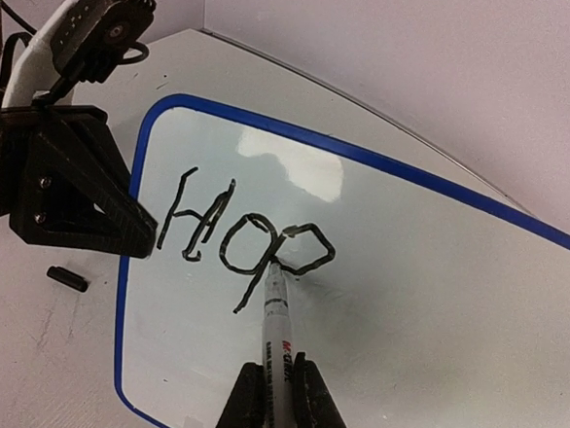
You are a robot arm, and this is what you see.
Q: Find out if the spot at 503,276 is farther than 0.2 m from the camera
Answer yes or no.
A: no
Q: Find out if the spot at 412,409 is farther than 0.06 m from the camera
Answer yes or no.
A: yes
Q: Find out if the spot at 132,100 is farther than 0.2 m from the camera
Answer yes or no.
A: yes
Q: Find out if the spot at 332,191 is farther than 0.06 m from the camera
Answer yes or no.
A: yes
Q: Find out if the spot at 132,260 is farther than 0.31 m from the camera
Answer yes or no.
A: no
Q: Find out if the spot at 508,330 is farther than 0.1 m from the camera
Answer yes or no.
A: yes
